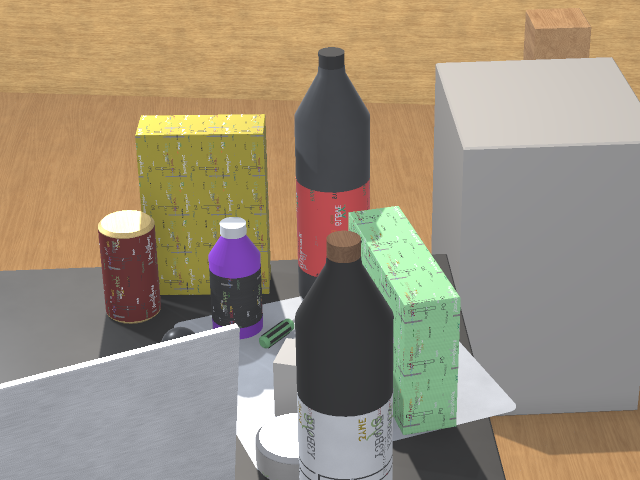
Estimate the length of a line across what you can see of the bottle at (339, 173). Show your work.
Actual span: about 8.5 cm
Opposite edges: (296, 173), (369, 173)
Apparent span = 369 - 296 = 73 px
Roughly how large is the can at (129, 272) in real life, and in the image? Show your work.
Actual span: about 13.4 cm
Opposite edges: (125, 210), (133, 323)
Apparent span = sqrt((133 - 125)^2 + (323 - 210)^2) = 113 px
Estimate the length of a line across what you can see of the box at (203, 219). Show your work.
Actual span: about 22.2 cm
Opposite edges: (200, 115), (206, 294)
Apparent span = sqrt((206 - 200)^2 + (294 - 115)^2) = 179 px
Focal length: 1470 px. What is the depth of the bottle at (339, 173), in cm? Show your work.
Distance = focal length * actual span / apparent span = 1470 * 8.5 / 73 = 171.2 cm
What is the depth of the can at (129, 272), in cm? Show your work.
Distance = focal length * actual span / apparent span = 1470 * 13.4 / 113 = 174.3 cm
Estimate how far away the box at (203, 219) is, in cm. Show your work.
Distance = focal length * actual span / apparent span = 1470 * 22.2 / 179 = 182.3 cm
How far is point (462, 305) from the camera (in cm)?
304.6
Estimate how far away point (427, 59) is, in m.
4.625
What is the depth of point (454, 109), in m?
3.044
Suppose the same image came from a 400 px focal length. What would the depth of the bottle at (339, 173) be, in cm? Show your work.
Distance = focal length * actual span / apparent span = 400 * 8.5 / 73 = 46.6 cm
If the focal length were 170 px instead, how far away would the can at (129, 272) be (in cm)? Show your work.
Distance = focal length * actual span / apparent span = 170 * 13.4 / 113 = 20.2 cm
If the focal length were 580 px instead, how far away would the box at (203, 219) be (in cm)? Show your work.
Distance = focal length * actual span / apparent span = 580 * 22.2 / 179 = 71.9 cm
